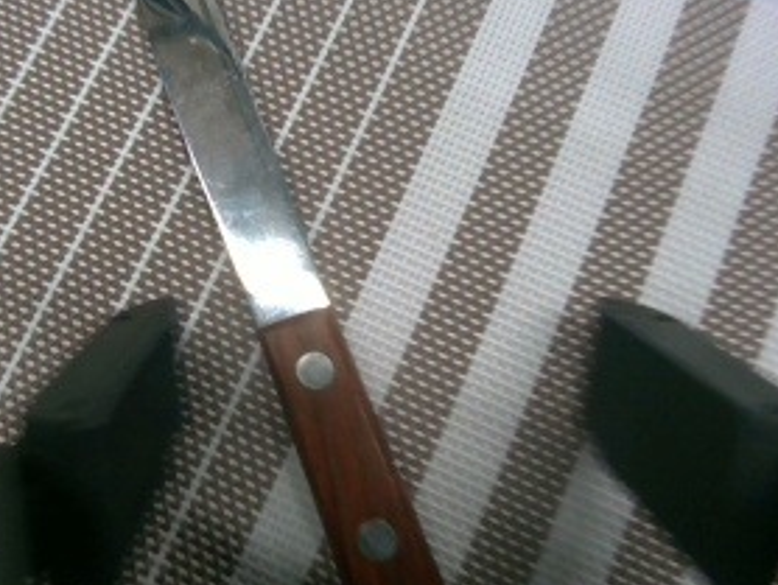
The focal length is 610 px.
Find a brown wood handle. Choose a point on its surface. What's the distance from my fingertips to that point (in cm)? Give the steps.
Where the fingertips would meet: pixel (374, 337), depth ≈ 11.2 cm
Brown wood handle: pixel (387, 566), depth ≈ 8.1 cm
Forward = object depth - fingertip depth = 8.1 - 11.2 = -3.1 cm
Right of the fingertips ≈ -0.1 cm
Down from the fingertips ≈ 2.9 cm
Distance = √(forward² + right² + down²) = √((-3.1)² + (-0.1)² + 2.9²) = 4.2 cm
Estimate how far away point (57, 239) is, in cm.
11.0
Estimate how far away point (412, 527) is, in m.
0.081
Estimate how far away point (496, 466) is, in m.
0.103
